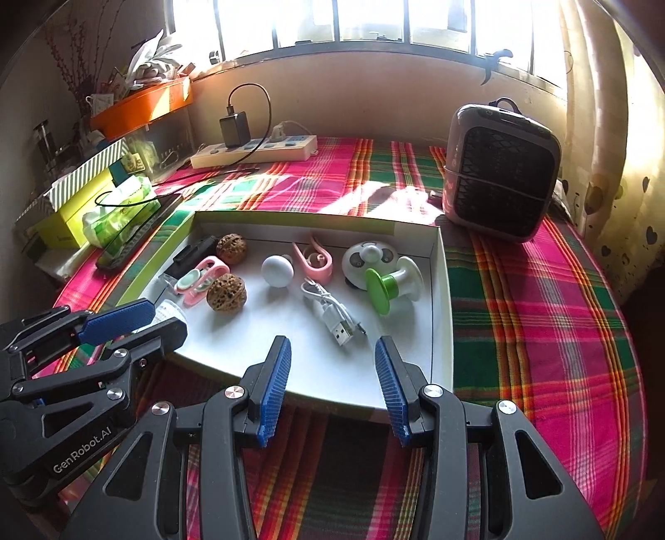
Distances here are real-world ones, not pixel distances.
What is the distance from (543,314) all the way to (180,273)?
32.0cm

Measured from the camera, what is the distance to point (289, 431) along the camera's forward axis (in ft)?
0.426

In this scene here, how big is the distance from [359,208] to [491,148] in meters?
0.156

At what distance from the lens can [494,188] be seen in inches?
7.55

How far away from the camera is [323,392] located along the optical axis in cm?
14.5

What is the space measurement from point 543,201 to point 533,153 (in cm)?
4.8

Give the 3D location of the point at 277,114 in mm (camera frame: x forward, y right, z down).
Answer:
(482, -120, -372)

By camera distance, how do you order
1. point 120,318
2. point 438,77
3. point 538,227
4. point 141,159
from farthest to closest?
point 141,159
point 438,77
point 538,227
point 120,318

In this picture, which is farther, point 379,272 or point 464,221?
point 464,221

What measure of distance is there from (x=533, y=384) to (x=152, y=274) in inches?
12.62

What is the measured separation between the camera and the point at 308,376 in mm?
152

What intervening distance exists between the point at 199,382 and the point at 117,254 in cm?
26.8

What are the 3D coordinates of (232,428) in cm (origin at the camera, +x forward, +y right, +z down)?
(6.2, -2.9, 4.3)

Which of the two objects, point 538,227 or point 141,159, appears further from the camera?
point 141,159

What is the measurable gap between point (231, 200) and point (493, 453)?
0.352 meters

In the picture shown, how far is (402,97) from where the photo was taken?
40.5cm

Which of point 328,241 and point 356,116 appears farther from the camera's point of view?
point 356,116

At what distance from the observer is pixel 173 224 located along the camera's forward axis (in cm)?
28.8

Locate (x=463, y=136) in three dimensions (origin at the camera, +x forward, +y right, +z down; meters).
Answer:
(0.180, 0.118, -0.127)

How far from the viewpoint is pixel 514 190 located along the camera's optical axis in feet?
0.590

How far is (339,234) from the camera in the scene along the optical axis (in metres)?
0.220

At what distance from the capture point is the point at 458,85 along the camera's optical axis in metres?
0.351

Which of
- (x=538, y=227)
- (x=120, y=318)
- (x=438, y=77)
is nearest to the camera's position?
(x=120, y=318)
